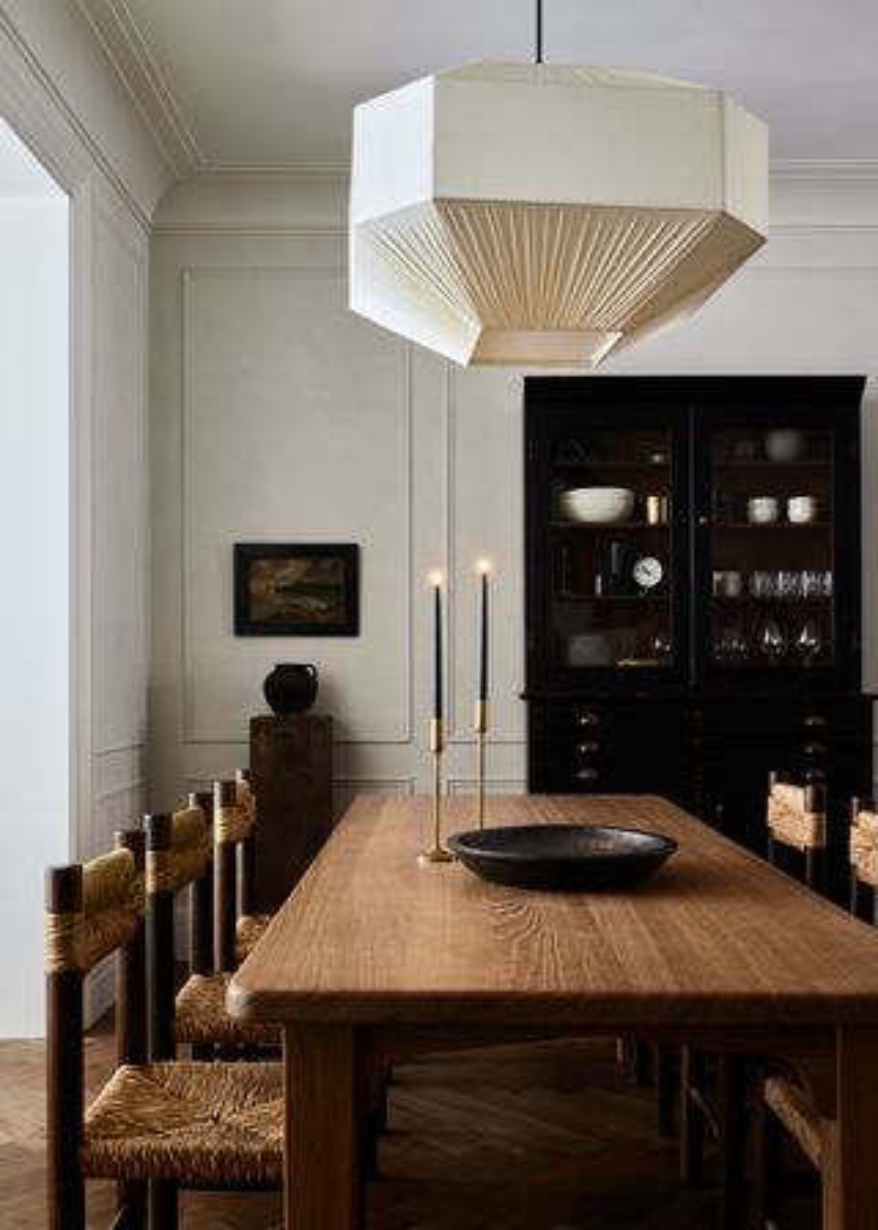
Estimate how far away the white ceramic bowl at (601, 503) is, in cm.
559.0
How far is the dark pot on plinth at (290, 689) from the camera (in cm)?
570.7
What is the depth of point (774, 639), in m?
5.598
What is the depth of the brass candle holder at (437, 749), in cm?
298.6
